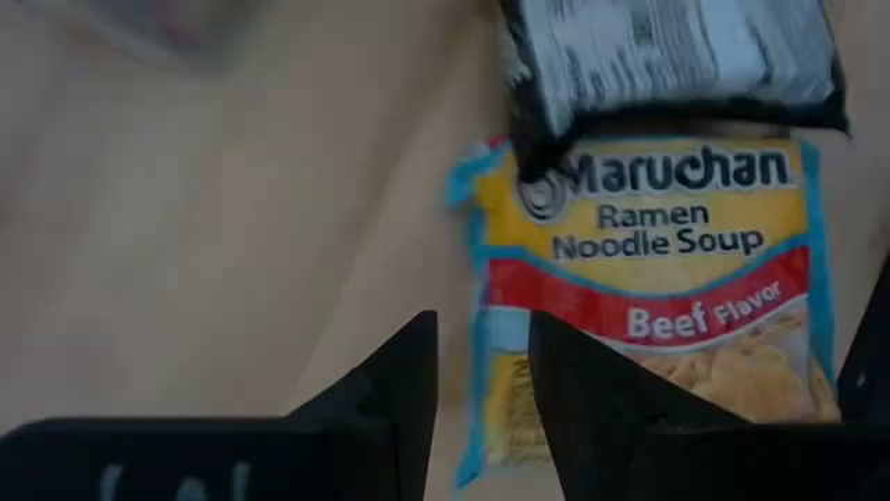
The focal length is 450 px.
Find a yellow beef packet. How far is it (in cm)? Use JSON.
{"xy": [654, 265], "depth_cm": 15.3}
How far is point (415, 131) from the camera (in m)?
0.19
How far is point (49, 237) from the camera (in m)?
0.17
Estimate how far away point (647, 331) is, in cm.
15.0
